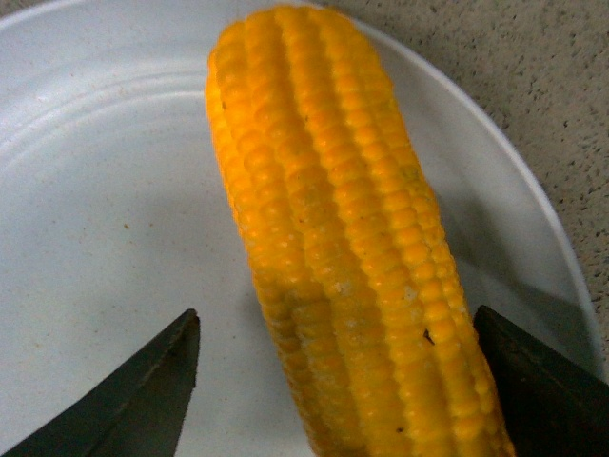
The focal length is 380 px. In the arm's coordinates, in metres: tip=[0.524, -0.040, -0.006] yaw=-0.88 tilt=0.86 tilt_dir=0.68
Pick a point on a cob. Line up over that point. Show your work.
Cob: at (351, 276)
Where the gripper would land: (334, 317)
Gap right in the picture ~ 0.000 m
Gap up in the picture ~ 0.005 m
Picture right, in the arm's axes = (cos(yaw), sin(yaw)) = (cos(-0.88), sin(-0.88)) = (0.637, -0.771)
Picture up, in the arm's axes = (-sin(yaw), cos(yaw)) = (0.771, 0.637)
Move = gap right * picture right + gap up * picture up = 0.000 * (0.637, -0.771) + 0.005 * (0.771, 0.637) = (0.004, 0.003) m
Target = tip + move = (0.524, -0.040) + (0.004, 0.003) = (0.528, -0.037) m
Length of the move = sqrt(0.004**2 + 0.003**2) = 0.005 m
Lined up before moving (within 0.02 m)? 0.005 < 0.02, so yes
